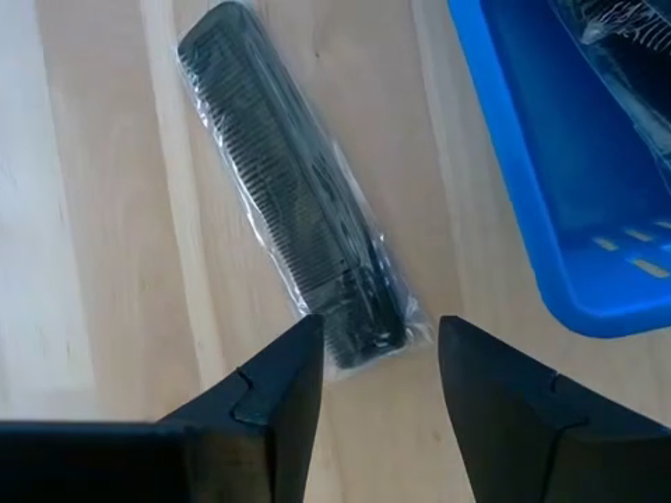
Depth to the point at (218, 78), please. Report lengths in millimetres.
153mm
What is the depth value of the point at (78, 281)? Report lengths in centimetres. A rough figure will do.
17cm
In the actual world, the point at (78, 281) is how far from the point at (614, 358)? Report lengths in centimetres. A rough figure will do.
18cm
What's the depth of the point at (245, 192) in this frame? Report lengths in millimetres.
153mm
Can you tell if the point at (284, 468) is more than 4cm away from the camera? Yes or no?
yes
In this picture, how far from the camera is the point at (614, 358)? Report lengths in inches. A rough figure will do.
5in
